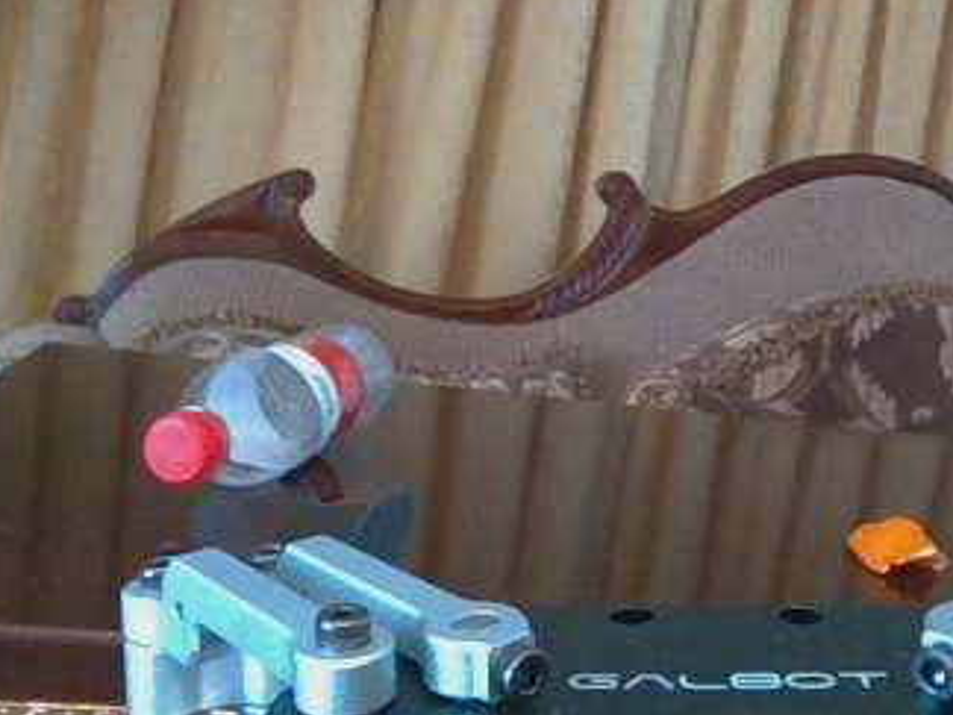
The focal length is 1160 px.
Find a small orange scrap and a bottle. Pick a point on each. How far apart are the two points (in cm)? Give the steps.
Small orange scrap: pixel (883, 545), depth: about 60.5 cm
Bottle: pixel (283, 401), depth: about 58.6 cm
Offset in the image plane: about 31.7 cm
Depth offset = 60.5 - 58.6 = 1.9 cm
Total distance = sqrt(offset in the image plane^2 + depth offset^2) = sqrt(31.7^2 + 1.9^2) = 31.8 cm
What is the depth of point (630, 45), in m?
2.576
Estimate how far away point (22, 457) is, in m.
0.561
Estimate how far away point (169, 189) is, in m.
2.421
